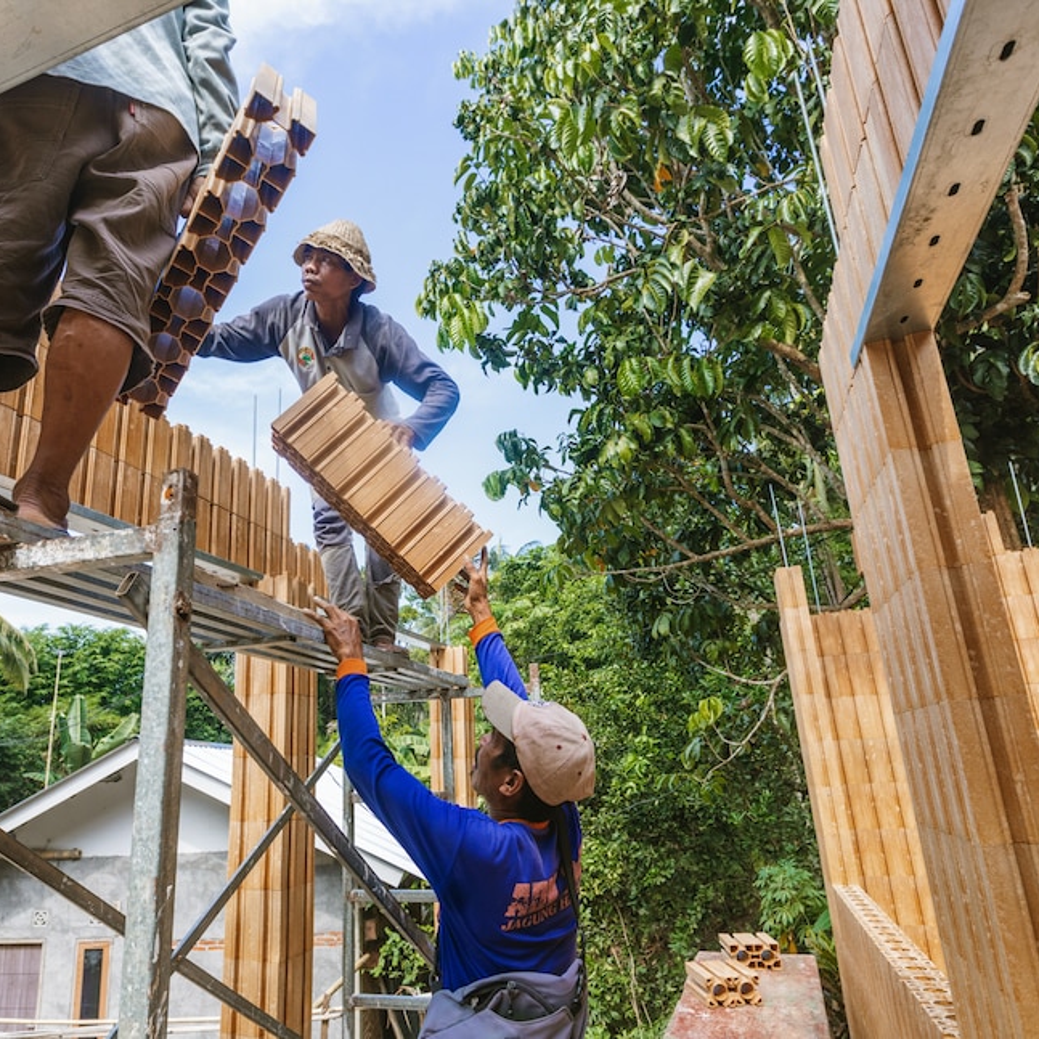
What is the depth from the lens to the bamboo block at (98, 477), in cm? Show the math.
Edges: (101, 450), (96, 511)
True size across the view: about 29.0 cm
Size in the image = sqrt((101 - 96)^2 + (511 - 450)^2) = 61 px
Focal length: about 830 px
Depth = focal length * true size / size in the image = 830 * 29.0 / 61 = 394.6 cm
